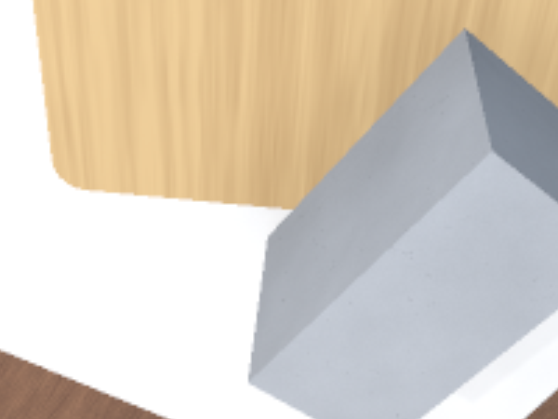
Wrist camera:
**The block at (428,250) — depth?
[A] 6.1 inches [B] 15.8 inches [C] 25.5 inches [D] 9.8 inches**
[D]

**Please report the distance between the lens and the surface at (179,344).
[A] 4.6 inches [B] 15.2 inches [C] 2.5 inches [D] 8.3 inches**
[B]

**Depth check: is the surface at (54,79) in front of the surface at (461,141) from the camera's point of view?
[A] Yes [B] No**
[B]

**From the camera, how far is the surface at (425,138)?
[A] 5.3 inches [B] 2.7 inches [C] 10.7 inches**
[C]

**Distance between the block at (428,250) and the surface at (425,138) please
[A] 7.2 inches [B] 3.4 inches [C] 0.7 inches [D] 1.6 inches**
[D]

**Report the point-to-point distance between the surface at (57,155) and the surface at (417,20).
[A] 3.7 inches [B] 2.6 inches [C] 5.4 inches**
[C]

**Which of the surface at (57,155) and the surface at (492,149) is at the greater distance from the camera?
[A] the surface at (57,155) [B] the surface at (492,149)**
[A]

**Find the depth of the surface at (417,20).
[A] 25.2 inches [B] 11.6 inches**
[B]

